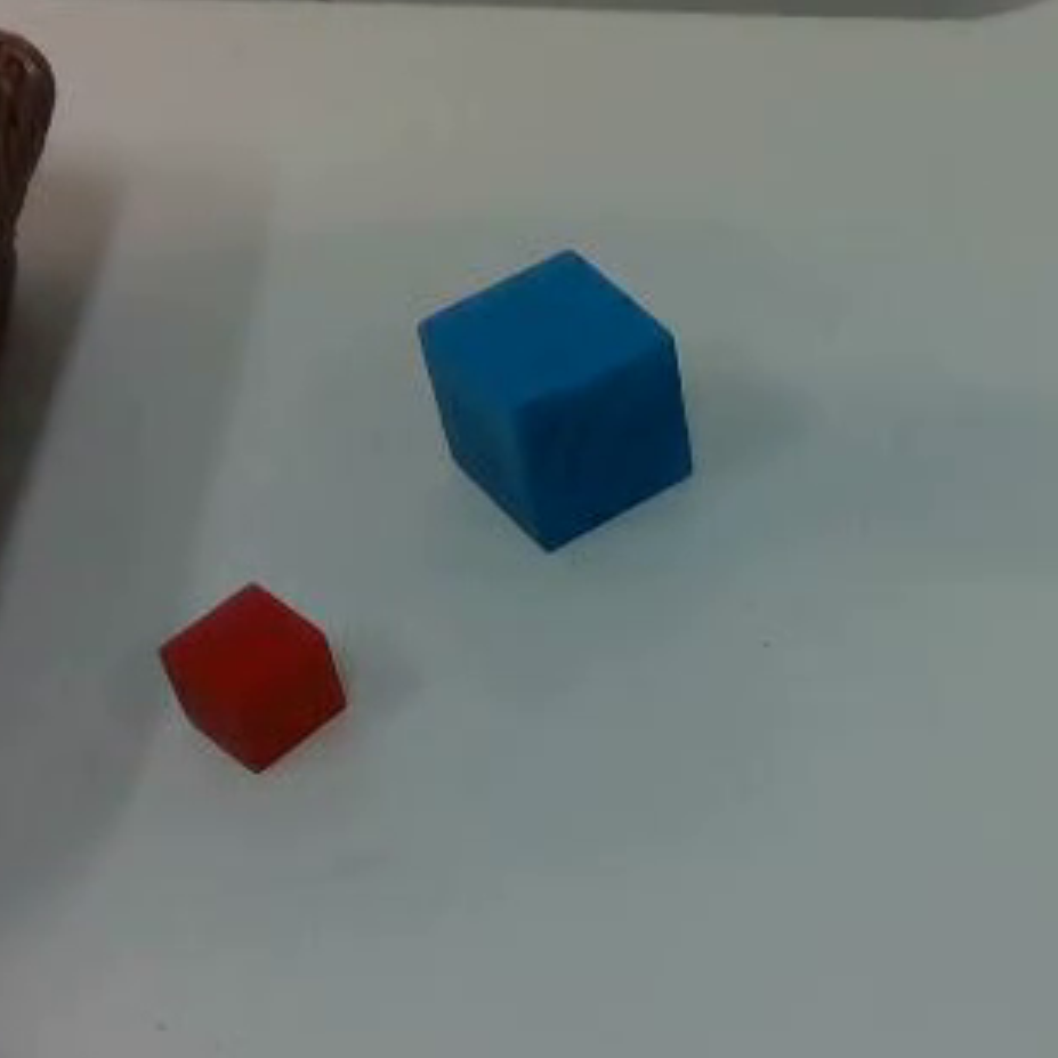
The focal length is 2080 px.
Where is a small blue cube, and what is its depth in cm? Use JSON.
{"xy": [556, 378], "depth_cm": 52.6}
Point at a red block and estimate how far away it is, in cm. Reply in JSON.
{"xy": [251, 669], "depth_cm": 49.9}
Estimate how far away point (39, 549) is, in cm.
57.0
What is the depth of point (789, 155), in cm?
66.9
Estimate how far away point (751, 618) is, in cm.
53.9
